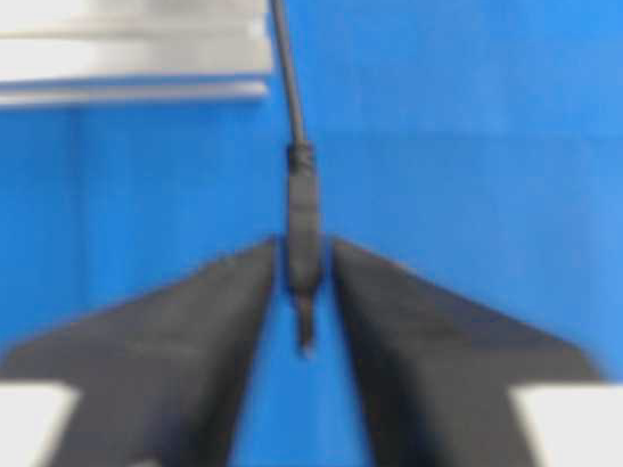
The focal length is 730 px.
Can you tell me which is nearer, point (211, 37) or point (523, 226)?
point (211, 37)

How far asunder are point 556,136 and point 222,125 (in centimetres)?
12.1

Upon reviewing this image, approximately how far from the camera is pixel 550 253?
0.255 metres

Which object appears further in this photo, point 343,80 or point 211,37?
point 343,80

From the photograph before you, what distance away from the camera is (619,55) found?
0.276 meters

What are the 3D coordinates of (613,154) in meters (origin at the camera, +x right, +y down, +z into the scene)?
(0.110, -0.029, 0.267)

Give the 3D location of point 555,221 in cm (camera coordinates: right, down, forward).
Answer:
(8.6, -0.4, 25.8)

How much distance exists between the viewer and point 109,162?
0.762 feet

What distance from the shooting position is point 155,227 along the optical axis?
0.231 m

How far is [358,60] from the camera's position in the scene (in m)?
0.257

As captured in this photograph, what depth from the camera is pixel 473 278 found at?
0.249 metres

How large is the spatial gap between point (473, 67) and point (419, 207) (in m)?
0.058

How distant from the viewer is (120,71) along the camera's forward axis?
213 mm

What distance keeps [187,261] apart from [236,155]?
0.128 ft

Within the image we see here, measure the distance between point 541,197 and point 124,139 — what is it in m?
0.146

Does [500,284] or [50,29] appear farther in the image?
[500,284]

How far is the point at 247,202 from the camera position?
238 millimetres

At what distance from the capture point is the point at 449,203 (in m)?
0.252

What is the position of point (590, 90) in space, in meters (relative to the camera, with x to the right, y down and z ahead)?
(0.104, -0.053, 0.271)

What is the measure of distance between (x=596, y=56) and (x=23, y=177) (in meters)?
0.210

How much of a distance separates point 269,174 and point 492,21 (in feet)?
0.343
